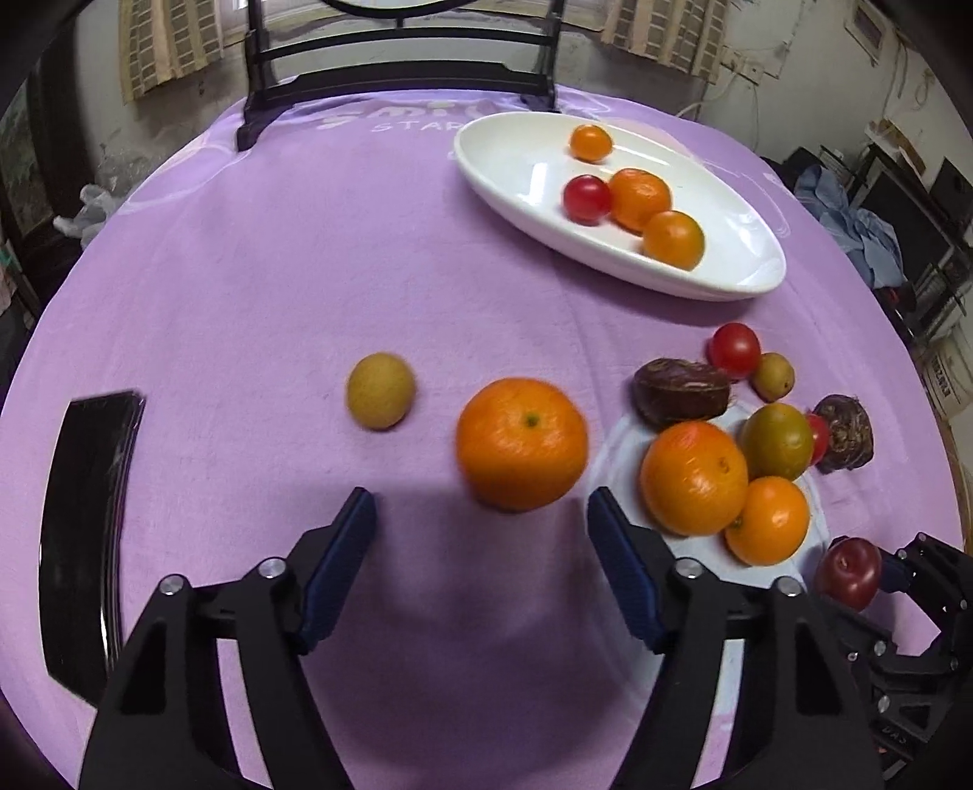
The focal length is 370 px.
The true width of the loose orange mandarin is 4.3 cm.
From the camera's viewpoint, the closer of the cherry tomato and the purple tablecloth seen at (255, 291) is the purple tablecloth.
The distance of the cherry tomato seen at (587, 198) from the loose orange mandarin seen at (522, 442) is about 16.4 cm.
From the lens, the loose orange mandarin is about 10.8 cm away.
